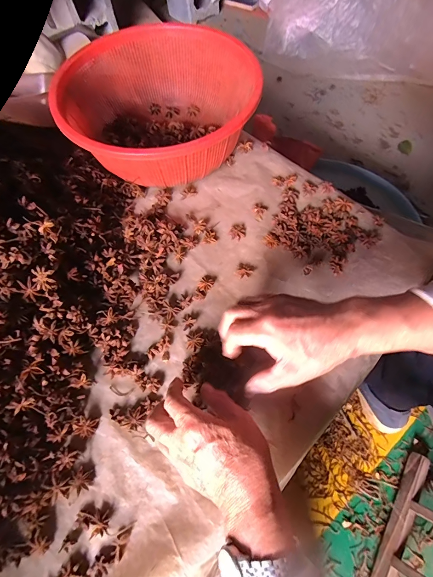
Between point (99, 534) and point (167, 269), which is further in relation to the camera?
point (167, 269)

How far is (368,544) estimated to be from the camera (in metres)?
0.670

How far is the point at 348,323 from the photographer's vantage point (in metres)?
0.308

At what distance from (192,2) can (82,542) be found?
211.0 cm

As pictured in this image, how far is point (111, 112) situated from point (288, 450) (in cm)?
67.9

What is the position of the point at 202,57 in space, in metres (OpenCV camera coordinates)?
(-0.027, -0.449, 0.617)

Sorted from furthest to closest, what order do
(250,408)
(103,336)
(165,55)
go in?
(165,55) > (103,336) > (250,408)

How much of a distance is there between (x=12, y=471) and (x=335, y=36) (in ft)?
5.822

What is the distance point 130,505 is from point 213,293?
28.3 centimetres

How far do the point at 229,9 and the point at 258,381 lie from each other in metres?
2.047

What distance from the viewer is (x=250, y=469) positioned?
0.284 meters

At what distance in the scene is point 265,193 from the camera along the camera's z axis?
1.806 ft

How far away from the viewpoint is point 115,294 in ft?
1.566

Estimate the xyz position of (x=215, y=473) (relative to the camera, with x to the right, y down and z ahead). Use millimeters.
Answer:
(-1, 171, 293)

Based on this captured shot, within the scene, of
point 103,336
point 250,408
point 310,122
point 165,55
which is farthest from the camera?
point 310,122

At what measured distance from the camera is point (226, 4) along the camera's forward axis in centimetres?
167.5

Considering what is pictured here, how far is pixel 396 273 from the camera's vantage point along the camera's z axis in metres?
0.475

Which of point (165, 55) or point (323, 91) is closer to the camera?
point (165, 55)

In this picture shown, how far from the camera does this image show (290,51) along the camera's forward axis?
141.6 centimetres

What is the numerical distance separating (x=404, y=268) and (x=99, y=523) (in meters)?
0.520

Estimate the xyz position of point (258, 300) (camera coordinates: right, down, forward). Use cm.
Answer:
(4.7, 1.4, 35.8)

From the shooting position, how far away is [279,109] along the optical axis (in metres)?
1.291
